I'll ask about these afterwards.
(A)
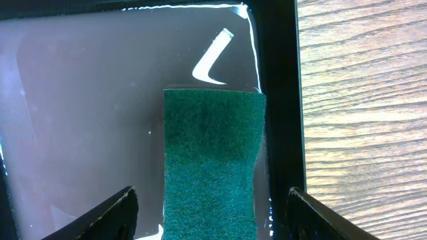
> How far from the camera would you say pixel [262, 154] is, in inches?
5.8
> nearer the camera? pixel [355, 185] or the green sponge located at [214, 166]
green sponge located at [214, 166]
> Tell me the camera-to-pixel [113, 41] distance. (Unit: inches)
5.3
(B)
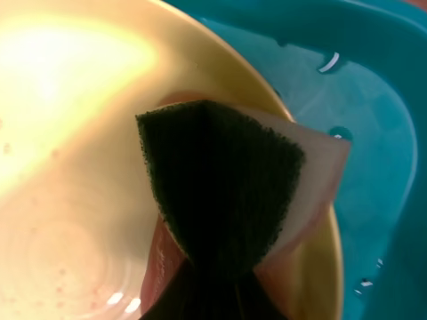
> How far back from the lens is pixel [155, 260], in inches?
4.3
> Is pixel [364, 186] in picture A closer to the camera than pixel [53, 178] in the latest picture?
No.
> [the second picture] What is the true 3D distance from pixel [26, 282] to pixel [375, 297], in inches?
5.2
